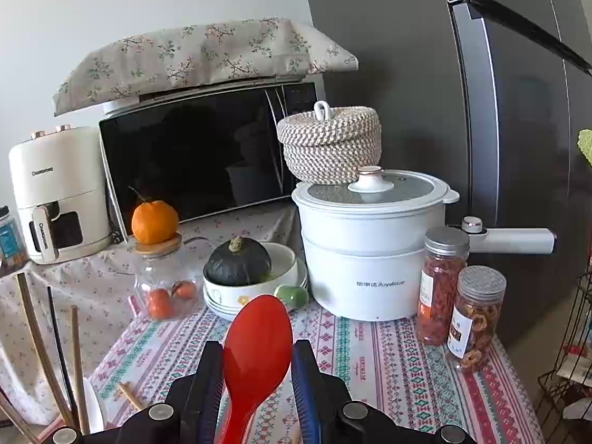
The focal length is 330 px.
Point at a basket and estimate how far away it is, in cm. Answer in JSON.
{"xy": [329, 143], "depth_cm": 43.0}
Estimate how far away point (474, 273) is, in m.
0.307
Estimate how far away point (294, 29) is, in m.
0.526
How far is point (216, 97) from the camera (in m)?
0.561
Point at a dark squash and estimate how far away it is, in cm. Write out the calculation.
Pixel: (241, 261)
Edges: (207, 262), (271, 262)
Apparent size = 271 - 207 = 64 px
True size ≈ 9.9 cm
Distance = focal length * true size / apparent size = 330 * 9.9 / 64 = 51.0 cm
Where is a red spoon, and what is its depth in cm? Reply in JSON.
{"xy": [258, 340], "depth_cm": 12.0}
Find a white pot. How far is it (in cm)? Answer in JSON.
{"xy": [364, 231], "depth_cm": 37.6}
